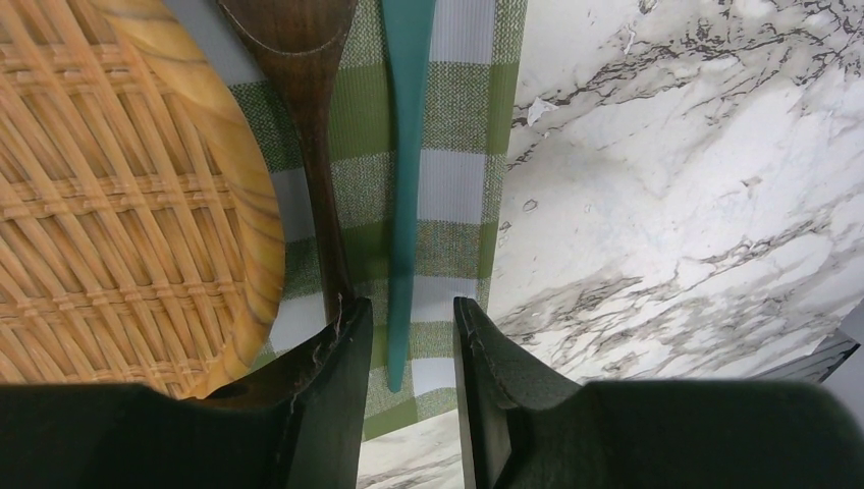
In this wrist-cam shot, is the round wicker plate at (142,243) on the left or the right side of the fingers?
left
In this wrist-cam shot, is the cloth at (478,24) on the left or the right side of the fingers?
right
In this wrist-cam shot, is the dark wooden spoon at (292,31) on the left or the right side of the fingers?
left
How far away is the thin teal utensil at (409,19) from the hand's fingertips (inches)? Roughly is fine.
3 in
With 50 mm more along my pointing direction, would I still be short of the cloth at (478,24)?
no
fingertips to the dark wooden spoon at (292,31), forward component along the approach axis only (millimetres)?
11 mm
